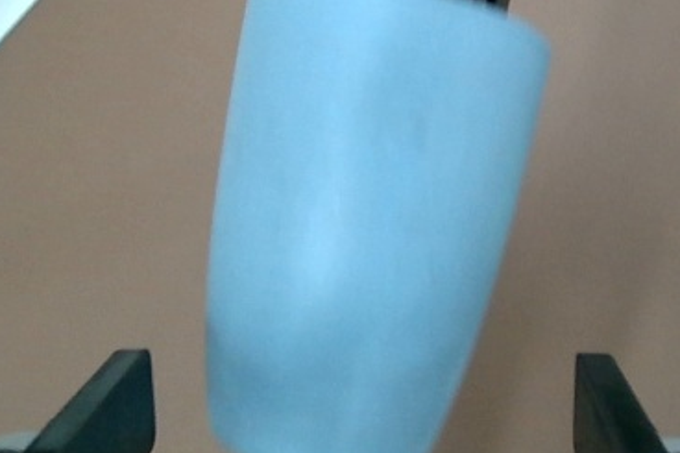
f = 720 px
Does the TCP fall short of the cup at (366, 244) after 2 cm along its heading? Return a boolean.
true

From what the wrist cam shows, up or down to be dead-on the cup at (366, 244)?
up

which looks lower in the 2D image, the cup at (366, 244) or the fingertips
the fingertips

